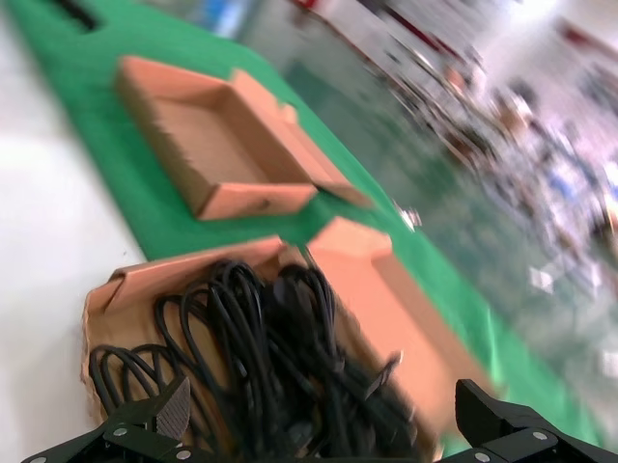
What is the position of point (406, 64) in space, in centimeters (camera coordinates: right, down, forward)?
(127.9, -227.0, 504.9)

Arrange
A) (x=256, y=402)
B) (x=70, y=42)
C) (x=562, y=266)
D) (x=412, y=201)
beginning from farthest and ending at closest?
(x=562, y=266) > (x=412, y=201) > (x=70, y=42) > (x=256, y=402)

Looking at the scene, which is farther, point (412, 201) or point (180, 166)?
point (412, 201)

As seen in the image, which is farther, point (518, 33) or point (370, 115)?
point (518, 33)

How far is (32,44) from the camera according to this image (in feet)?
1.53

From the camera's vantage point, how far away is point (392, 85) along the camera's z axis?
5.11 metres

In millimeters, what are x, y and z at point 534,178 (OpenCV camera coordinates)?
(2383, -577, 3997)

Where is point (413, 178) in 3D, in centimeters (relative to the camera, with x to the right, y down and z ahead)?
(85.9, -45.2, 315.2)

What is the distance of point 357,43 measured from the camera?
17.952 ft

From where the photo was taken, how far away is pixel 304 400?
0.31 metres

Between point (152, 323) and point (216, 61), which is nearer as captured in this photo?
point (152, 323)

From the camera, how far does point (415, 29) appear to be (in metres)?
4.99

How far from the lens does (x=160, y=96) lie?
540 mm

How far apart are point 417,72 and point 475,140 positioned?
127.3 cm

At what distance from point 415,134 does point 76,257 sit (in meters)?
4.25

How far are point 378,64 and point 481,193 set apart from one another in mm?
2542

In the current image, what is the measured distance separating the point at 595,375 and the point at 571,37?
3633 mm

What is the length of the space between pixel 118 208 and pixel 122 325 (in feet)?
0.45

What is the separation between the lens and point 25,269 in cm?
28.4

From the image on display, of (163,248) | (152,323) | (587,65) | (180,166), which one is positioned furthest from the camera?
(587,65)

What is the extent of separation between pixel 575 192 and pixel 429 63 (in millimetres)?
2382

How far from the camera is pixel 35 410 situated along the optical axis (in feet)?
0.74

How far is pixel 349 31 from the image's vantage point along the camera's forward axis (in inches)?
217.83
